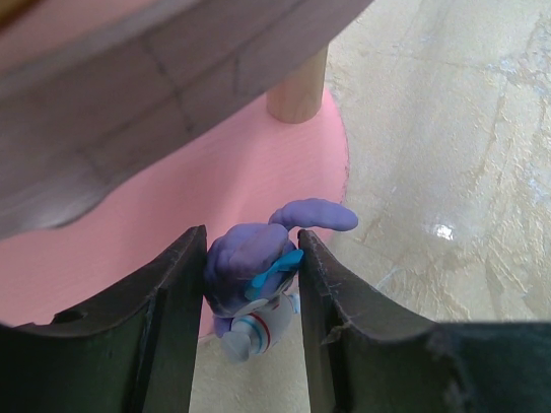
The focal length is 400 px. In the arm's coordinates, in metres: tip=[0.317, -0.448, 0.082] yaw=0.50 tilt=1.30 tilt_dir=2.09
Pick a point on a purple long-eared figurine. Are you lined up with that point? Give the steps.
Purple long-eared figurine: pixel (249, 266)
Going straight down, the gripper lands at: (252, 238)
Error right in the picture ≈ 0.003 m
Error up in the picture ≈ -0.016 m
Picture right, in the arm's axes = (cos(yaw), sin(yaw)) = (cos(0.50), sin(0.50)) = (0.878, 0.479)
Picture up, in the arm's axes = (-sin(yaw), cos(yaw)) = (-0.479, 0.878)
Move = error right · picture right + error up · picture up = 0.003 · (0.878, 0.479) + (-0.016) · (-0.479, 0.878) = (0.010, -0.013) m
Goal = tip + move = (0.317, -0.448) + (0.010, -0.013) = (0.327, -0.461) m
Length of the move = √(0.010² + (-0.013)²) = 0.016 m
Lined up (within 0.02 m)? 0.016 < 0.02, so yes
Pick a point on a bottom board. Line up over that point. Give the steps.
Bottom board: pixel (127, 242)
Going straight down, the gripper lands at: (252, 238)
Error right in the picture ≈ -0.065 m
Error up in the picture ≈ 0.010 m
Picture right, in the arm's axes = (cos(yaw), sin(yaw)) = (cos(0.50), sin(0.50)) = (0.878, 0.479)
Picture up, in the arm's axes = (-sin(yaw), cos(yaw)) = (-0.479, 0.878)
Move = error right · picture right + error up · picture up = -0.065 · (0.878, 0.479) + 0.010 · (-0.479, 0.878) = (-0.062, -0.022) m
Goal = tip + move = (0.317, -0.448) + (-0.062, -0.022) = (0.255, -0.470) m
Length of the move = √((-0.062)² + (-0.022)²) = 0.066 m
Lined up already (within 0.02 m)? 0.066 ≥ 0.02, so no
